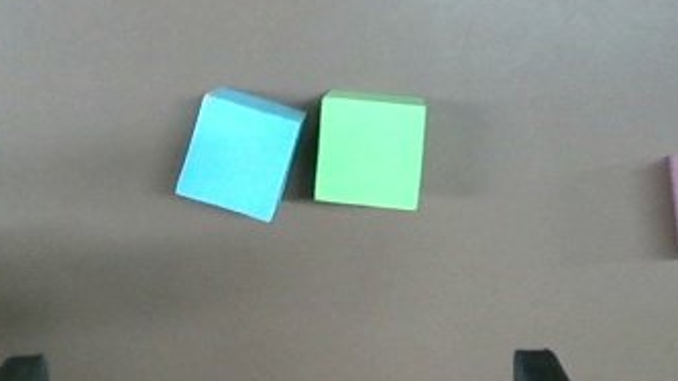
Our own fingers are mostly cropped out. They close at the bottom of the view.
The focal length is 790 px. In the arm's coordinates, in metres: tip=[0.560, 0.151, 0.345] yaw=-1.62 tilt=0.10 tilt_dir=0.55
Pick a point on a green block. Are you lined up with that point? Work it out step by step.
Green block: at (369, 133)
Going straight down, the gripper lands at: (341, 163)
Gap right in the picture ≈ 0.016 m
Gap up in the picture ≈ 0.017 m
Picture right, in the arm's axes = (cos(yaw), sin(yaw)) = (cos(-1.62), sin(-1.62)) = (-0.049, -0.999)
Picture up, in the arm's axes = (-sin(yaw), cos(yaw)) = (0.999, -0.049)
Move = gap right · picture right + gap up · picture up = 0.016 · (-0.049, -0.999) + 0.017 · (0.999, -0.049) = (0.016, -0.017) m
Goal = tip + move = (0.560, 0.151) + (0.016, -0.017) = (0.576, 0.134) m
Distance to move = √(0.016² + (-0.017)²) = 0.023 m
Lined up (within 0.02 m)? 0.023 ≥ 0.02, so no
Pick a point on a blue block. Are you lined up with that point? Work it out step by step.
Blue block: at (243, 139)
Going straight down, the gripper lands at: (341, 163)
Gap right in the picture ≈ -0.057 m
Gap up in the picture ≈ 0.014 m
Picture right, in the arm's axes = (cos(yaw), sin(yaw)) = (cos(-1.62), sin(-1.62)) = (-0.049, -0.999)
Picture up, in the arm's axes = (-sin(yaw), cos(yaw)) = (0.999, -0.049)
Move = gap right · picture right + gap up · picture up = -0.057 · (-0.049, -0.999) + 0.014 · (0.999, -0.049) = (0.017, 0.056) m
Goal = tip + move = (0.560, 0.151) + (0.017, 0.056) = (0.577, 0.207) m
Distance to move = √(0.017² + 0.056²) = 0.059 m
Lined up (within 0.02 m)? 0.059 ≥ 0.02, so no
